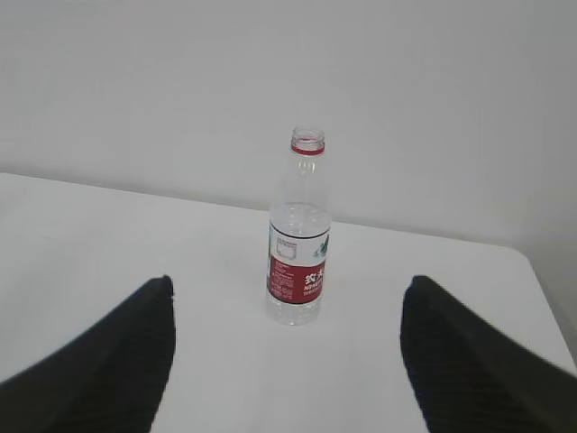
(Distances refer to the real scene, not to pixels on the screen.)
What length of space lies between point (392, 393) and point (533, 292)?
25.7 centimetres

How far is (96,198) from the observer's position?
2.250 feet

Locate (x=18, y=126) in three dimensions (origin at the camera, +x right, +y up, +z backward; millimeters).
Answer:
(-436, 118, -715)

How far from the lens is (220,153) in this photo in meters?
0.675

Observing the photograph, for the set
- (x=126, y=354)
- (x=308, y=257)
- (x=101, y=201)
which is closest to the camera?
(x=126, y=354)

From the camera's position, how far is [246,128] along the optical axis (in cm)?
64.6

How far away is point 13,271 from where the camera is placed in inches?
21.06

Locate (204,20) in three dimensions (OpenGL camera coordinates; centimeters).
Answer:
(-11.2, 23.3, -57.5)

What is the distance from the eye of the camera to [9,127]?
2.355ft

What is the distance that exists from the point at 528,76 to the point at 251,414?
49.6 cm

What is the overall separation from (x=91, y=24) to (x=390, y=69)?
0.406 metres

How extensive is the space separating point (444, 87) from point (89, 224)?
1.689ft

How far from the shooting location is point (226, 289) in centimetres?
53.3

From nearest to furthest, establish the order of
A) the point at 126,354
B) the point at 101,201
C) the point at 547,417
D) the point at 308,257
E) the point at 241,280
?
the point at 547,417, the point at 126,354, the point at 308,257, the point at 241,280, the point at 101,201

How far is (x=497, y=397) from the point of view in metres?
0.074

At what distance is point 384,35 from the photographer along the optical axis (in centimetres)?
54.9

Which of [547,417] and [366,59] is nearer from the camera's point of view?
[547,417]

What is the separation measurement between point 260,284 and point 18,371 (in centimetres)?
25.8

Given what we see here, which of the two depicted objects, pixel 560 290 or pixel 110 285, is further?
pixel 560 290

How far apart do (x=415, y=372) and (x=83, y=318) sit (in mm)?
457

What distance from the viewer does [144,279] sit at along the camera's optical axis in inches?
21.18

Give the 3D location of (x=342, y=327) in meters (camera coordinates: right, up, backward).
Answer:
(0.057, -0.142, -0.493)

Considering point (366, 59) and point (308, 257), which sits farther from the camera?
point (366, 59)
